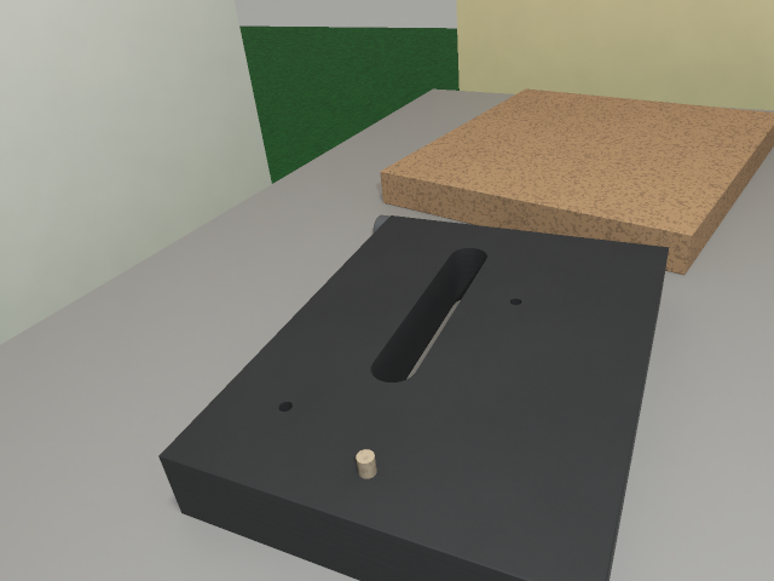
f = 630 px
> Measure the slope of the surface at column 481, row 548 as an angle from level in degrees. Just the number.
0
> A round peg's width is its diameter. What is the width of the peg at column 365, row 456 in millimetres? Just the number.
6
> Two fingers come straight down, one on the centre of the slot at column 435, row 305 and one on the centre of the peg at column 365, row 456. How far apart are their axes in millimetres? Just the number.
95
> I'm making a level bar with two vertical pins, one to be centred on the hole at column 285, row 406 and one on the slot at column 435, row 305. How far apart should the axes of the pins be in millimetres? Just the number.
82
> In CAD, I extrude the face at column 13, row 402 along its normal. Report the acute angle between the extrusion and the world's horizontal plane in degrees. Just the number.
90
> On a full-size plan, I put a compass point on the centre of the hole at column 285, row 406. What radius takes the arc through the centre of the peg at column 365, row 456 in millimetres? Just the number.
45
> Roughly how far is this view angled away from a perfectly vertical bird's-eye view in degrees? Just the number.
58
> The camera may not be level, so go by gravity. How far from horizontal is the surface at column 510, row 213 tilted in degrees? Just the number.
90
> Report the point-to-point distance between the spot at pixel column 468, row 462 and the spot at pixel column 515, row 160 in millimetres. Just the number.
271
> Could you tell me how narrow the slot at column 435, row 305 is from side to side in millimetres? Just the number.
18
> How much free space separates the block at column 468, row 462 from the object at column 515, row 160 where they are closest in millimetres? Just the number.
28
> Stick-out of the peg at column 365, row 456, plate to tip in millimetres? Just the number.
7
